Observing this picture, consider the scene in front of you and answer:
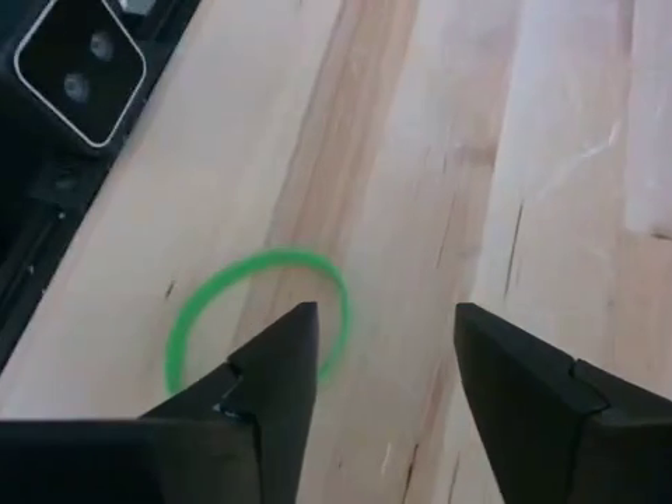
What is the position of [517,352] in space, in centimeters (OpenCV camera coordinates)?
(3.1, 1.7, 7.7)

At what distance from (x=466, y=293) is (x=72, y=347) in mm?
131

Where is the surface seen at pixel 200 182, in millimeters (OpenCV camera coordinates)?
(-50, -26, 171)

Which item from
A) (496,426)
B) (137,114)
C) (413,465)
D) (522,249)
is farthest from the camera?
(137,114)

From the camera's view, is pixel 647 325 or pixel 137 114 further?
pixel 137 114

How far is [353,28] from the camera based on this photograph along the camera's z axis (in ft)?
0.639

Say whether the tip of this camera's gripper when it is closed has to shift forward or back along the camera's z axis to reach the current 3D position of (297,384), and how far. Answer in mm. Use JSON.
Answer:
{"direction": "back", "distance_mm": 27}

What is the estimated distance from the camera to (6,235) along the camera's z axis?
168 millimetres

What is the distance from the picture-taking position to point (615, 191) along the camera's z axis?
15.8 centimetres

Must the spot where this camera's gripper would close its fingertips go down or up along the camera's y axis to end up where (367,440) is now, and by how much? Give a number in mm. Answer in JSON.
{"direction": "down", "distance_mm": 37}

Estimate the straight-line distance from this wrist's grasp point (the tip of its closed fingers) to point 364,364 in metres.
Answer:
0.038

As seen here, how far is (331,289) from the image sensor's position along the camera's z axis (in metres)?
0.152

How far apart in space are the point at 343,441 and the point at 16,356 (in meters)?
0.111

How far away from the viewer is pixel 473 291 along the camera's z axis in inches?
5.83

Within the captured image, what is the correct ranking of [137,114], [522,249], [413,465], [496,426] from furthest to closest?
1. [137,114]
2. [522,249]
3. [413,465]
4. [496,426]

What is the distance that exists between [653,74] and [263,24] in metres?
0.162

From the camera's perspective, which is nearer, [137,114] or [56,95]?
[56,95]

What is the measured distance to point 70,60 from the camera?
14.6 centimetres

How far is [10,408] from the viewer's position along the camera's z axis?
0.479 feet

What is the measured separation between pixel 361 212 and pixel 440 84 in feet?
0.212

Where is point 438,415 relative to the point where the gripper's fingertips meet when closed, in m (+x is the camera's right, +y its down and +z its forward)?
(0.016, 0.031, 0.026)

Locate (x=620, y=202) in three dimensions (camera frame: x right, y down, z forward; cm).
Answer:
(10.0, -1.8, 15.6)

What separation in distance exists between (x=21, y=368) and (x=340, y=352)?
0.104 meters

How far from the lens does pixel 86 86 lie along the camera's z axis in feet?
0.501

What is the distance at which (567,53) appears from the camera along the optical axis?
0.596 ft

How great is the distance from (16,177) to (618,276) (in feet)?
0.712
